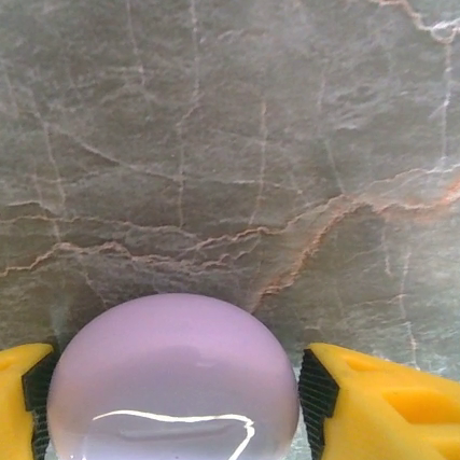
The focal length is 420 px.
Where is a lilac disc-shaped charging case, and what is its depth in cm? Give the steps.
Pixel: (176, 378)
Opposite edges: (52, 379), (295, 379)
Size in pixels = 295 - 52 = 243 px
True size ~ 4.7 cm
Distance = focal length * true size / size in pixels = 420 * 4.7 / 243 = 8.1 cm
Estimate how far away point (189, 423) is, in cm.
7.6
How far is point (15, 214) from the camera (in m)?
0.077
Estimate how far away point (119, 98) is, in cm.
6.9
